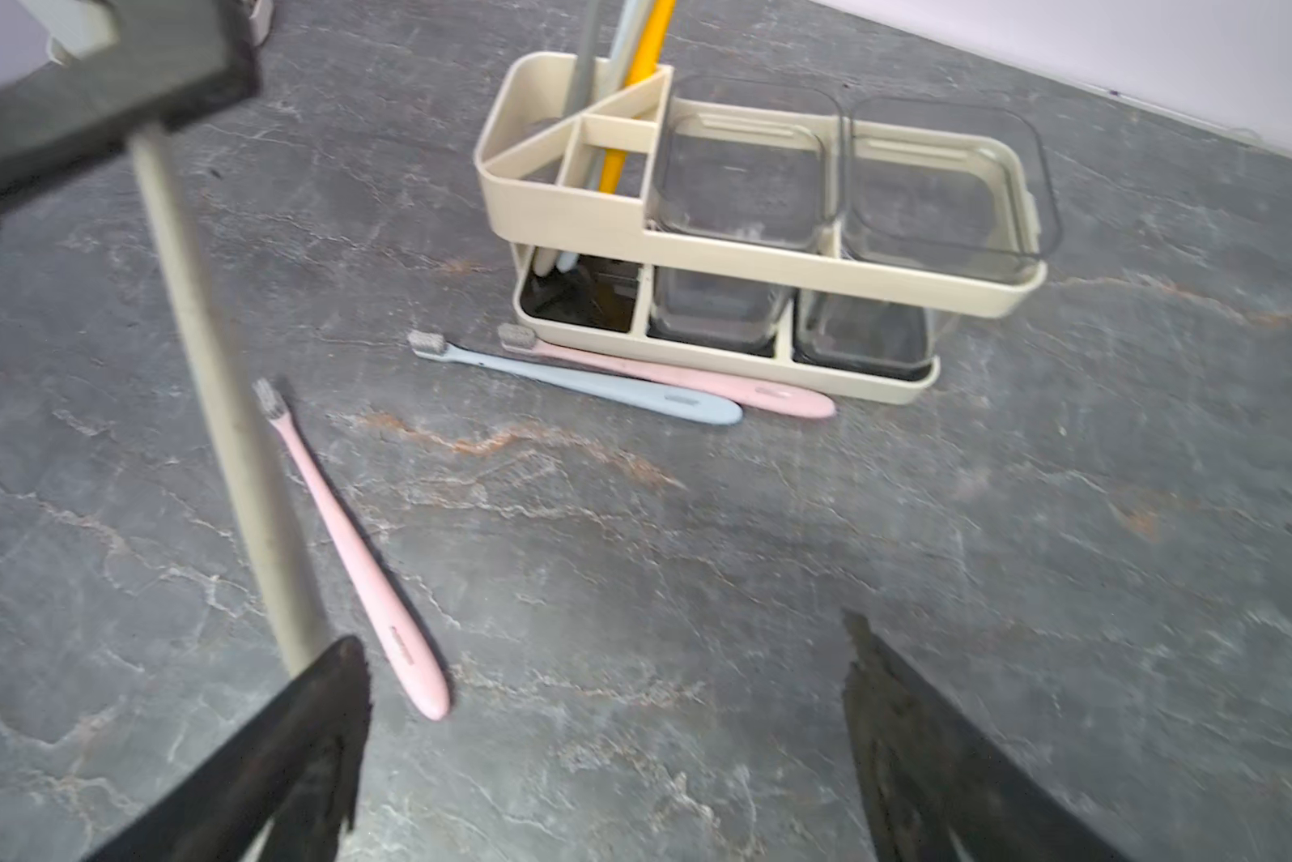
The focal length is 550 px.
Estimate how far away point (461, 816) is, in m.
0.216
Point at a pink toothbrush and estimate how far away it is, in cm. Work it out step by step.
Pixel: (779, 398)
Opposite edges: (498, 335), (835, 410)
Apparent size = √((835 − 498)² + (410 − 335)²) = 345 px
Physical size ≈ 18.4 cm
Depth = focal length × physical size / apparent size = 550 × 18.4 / 345 = 29.3 cm
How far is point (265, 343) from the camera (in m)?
0.318
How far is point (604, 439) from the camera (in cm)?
28.8
